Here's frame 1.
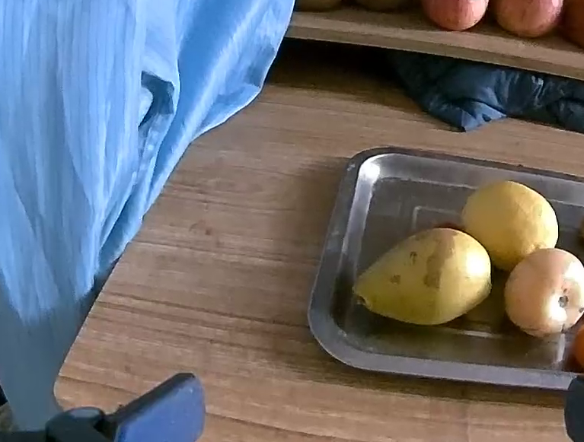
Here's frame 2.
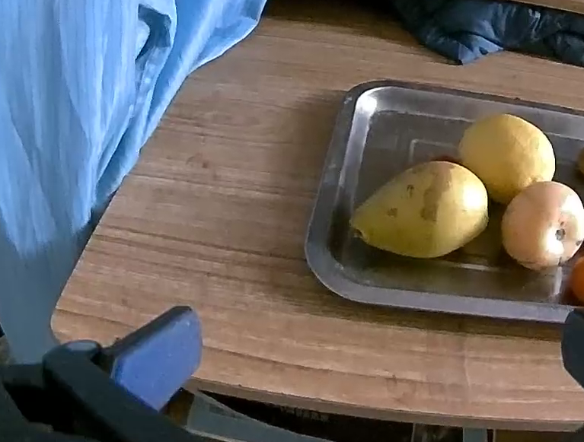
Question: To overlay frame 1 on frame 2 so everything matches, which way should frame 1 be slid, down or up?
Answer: up

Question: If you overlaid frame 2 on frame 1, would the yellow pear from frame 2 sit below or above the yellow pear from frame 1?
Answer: above

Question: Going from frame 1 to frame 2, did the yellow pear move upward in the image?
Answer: yes

